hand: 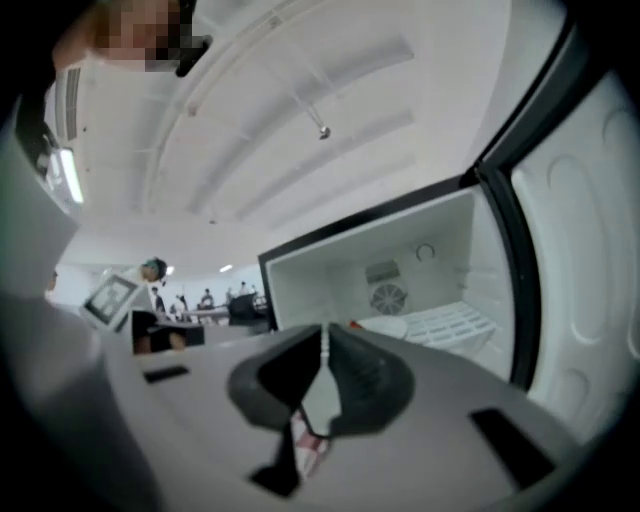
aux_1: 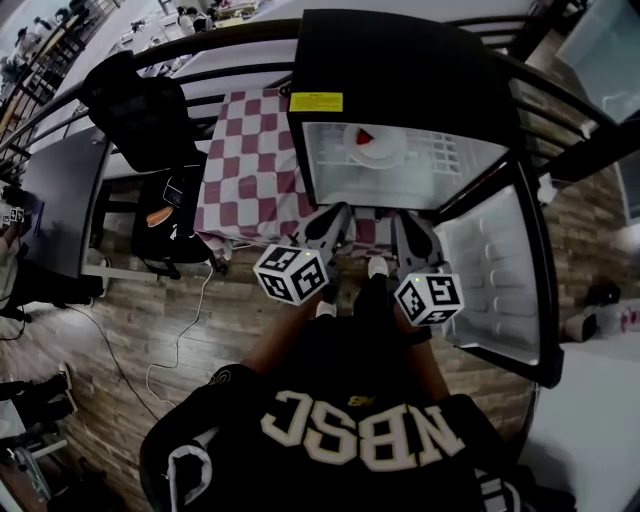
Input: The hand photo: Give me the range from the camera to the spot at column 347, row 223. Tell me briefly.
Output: Maybe 0.211 m.
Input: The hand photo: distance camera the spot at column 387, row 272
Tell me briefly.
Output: Estimated at 0.367 m.
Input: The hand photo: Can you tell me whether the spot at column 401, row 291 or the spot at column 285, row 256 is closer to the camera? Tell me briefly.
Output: That would be the spot at column 285, row 256.
